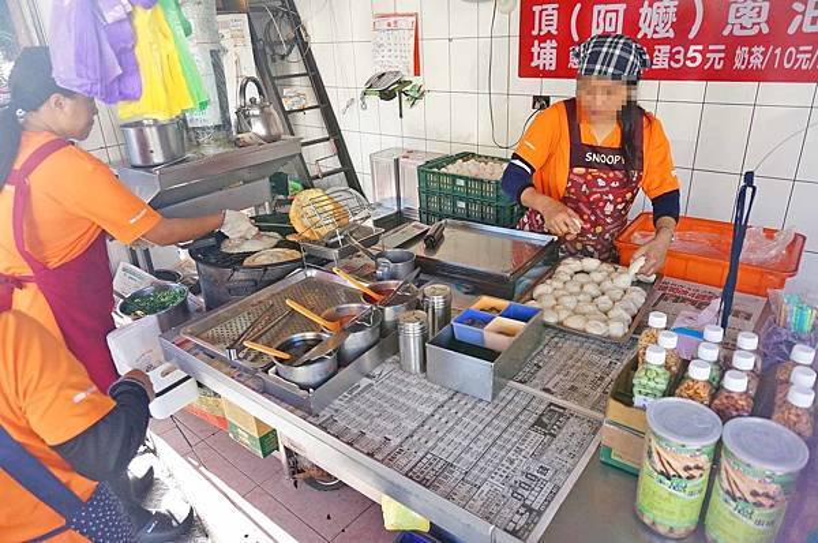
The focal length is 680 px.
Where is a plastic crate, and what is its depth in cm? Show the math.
Position in the image: (715, 265)
Edges: (616, 239), (796, 273)
Size in the image = sqrt((796 - 616)^2 + (273 - 239)^2) = 183 px
Physical size: about 53.8 cm
Depth = focal length * physical size / size in the image = 680 * 53.8 / 183 = 199.9 cm
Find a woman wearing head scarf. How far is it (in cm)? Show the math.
Position in the image: (596, 160)
Edges: (593, 255), (604, 37)
Size in the image = sqrt((604 - 593)^2 + (255 - 37)^2) = 218 px
Physical size: about 72.3 cm
Depth = focal length * physical size / size in the image = 680 * 72.3 / 218 = 225.5 cm
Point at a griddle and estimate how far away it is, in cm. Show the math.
Position in the image: (483, 253)
Edges: (406, 248), (555, 248)
Size in the image = 555 - 406 = 149 px
Physical size: about 47.1 cm
Depth = focal length * physical size / size in the image = 680 * 47.1 / 149 = 215.0 cm
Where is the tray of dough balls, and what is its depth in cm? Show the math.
Position in the image: (593, 298)
Edges: (525, 296), (648, 298)
Size in the image = sqrt((648 - 525)^2 + (298 - 296)^2) = 123 px
Physical size: about 34.4 cm
Depth = focal length * physical size / size in the image = 680 * 34.4 / 123 = 190.2 cm
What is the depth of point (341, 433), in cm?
152.2
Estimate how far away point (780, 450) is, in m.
1.139
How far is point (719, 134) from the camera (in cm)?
275.3
